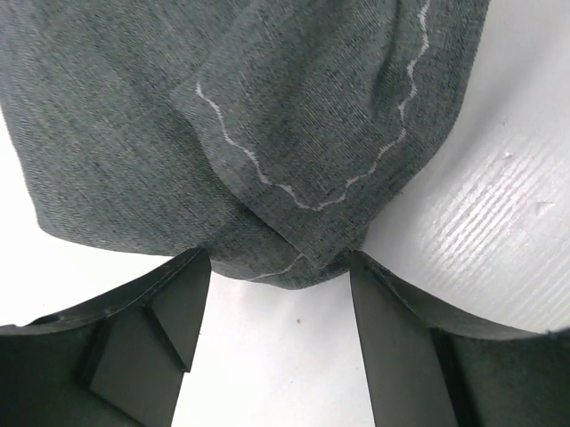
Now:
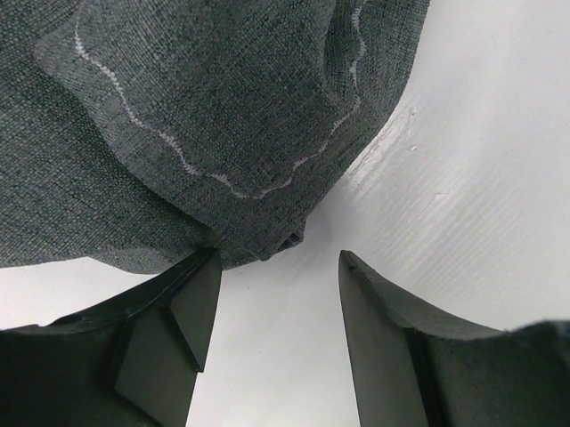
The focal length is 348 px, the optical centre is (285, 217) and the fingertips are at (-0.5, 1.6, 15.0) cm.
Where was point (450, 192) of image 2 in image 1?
[553, 200]
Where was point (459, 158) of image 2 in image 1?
[562, 159]
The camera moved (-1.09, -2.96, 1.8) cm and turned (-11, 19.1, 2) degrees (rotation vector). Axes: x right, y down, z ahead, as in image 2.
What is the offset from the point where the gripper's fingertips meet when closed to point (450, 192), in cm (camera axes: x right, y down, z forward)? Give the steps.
In image 1: (553, 200)
Lens distortion: small
Without the rotation = (553, 200) rotated by (11, -19.1, -2) degrees = (404, 133)
Parallax in y = 133 - 192 = -59 px
Pixels from centre = 133 - 217 = -84 px
Depth = (focal length * move down - pixels from centre * move ahead) / parallax = (348 * (-2.96) - (-84) * 1.8) / (-59) = (-1030.08 - (-151.2)) / (-59) = -878.88 / (-59) = 14.9 cm
Right of the camera = (x - centre x) * depth / focal length = (450 - 285) * 14.9 / 348 = 7.1 cm
Down from the camera = (y - centre y) * depth / focal length = (192 - 217) * 14.9 / 348 = -1.1 cm
From the fingertips = (right, down, depth) - fingertips = (7.1, -1.1, 14.9) - (-0.5, 1.6, 15.0) = (7.6, -2.7, -0.1) cm
If I closed now, would that point be between the fingertips? no
